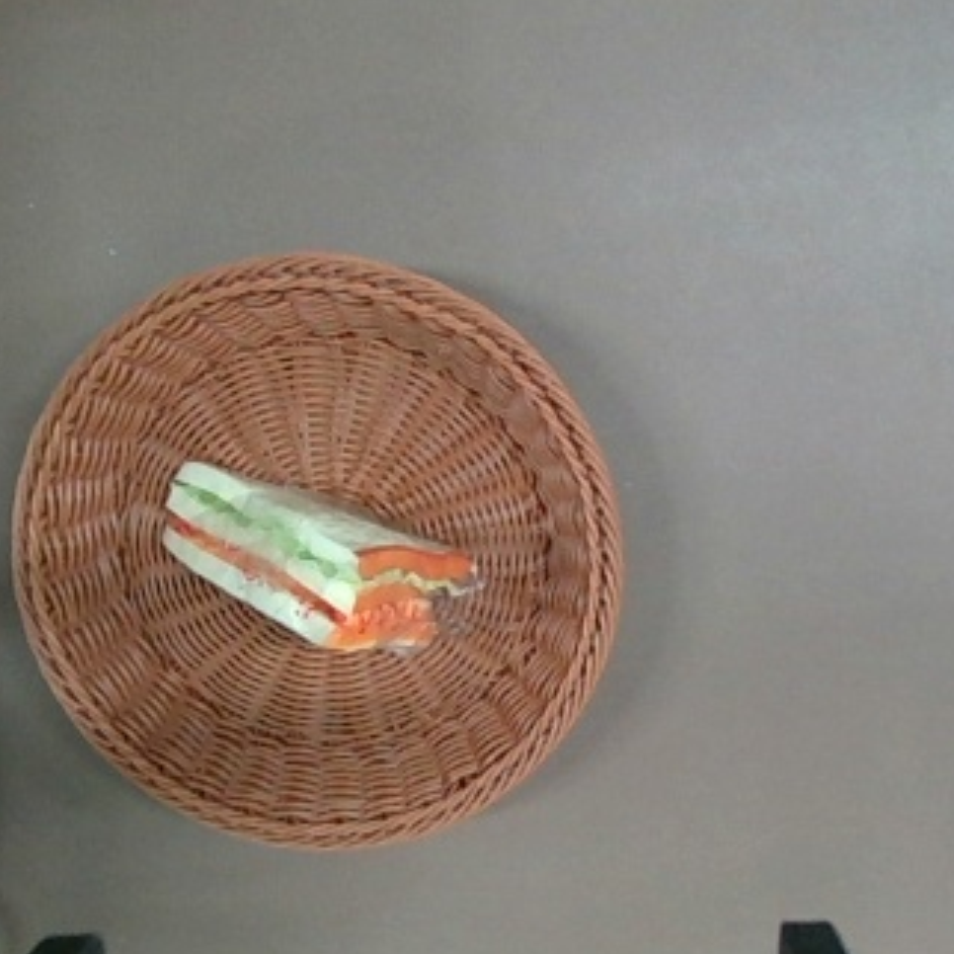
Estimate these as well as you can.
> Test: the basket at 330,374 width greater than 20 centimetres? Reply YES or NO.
YES
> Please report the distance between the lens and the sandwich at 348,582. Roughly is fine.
It's 50 centimetres away.
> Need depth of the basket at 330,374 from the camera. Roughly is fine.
58 centimetres from the camera.
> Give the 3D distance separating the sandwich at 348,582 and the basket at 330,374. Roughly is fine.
Straight line: 14 centimetres.
